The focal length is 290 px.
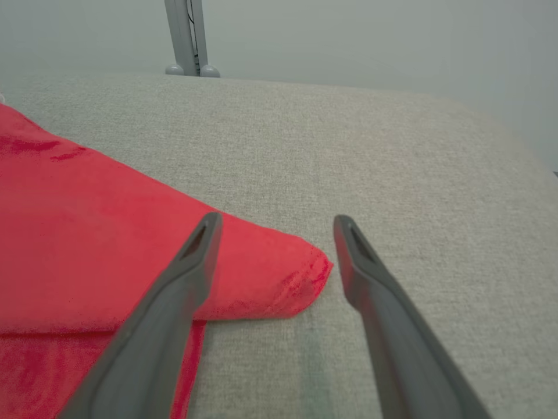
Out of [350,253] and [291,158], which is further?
[291,158]

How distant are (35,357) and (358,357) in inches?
5.55

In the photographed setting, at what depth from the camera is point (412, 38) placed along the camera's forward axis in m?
0.505

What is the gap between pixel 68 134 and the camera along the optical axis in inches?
8.39

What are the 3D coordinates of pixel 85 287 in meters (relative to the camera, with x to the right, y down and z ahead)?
(-0.090, 0.036, 0.132)

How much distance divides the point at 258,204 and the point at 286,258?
0.047 meters

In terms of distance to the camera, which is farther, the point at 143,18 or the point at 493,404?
the point at 143,18

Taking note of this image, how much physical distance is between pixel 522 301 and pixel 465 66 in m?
0.548

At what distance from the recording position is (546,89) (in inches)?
21.63

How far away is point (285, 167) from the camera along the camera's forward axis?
20.7 centimetres

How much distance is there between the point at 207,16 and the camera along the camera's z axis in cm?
49.5

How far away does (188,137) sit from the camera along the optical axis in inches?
8.72

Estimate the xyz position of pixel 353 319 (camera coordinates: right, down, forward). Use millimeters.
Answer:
(37, 55, 142)

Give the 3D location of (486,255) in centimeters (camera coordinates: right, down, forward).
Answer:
(12.9, 2.8, 17.4)

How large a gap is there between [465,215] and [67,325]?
23.7cm

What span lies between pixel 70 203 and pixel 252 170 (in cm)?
11.1

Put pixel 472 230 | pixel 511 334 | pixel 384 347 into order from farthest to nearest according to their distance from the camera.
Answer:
pixel 472 230, pixel 511 334, pixel 384 347

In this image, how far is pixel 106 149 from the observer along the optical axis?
0.205 meters

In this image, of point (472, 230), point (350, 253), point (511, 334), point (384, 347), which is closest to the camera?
point (384, 347)

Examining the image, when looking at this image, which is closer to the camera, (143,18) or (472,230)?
(472,230)

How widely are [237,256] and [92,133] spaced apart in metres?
0.164

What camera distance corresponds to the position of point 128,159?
199mm

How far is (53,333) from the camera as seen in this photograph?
12.3cm
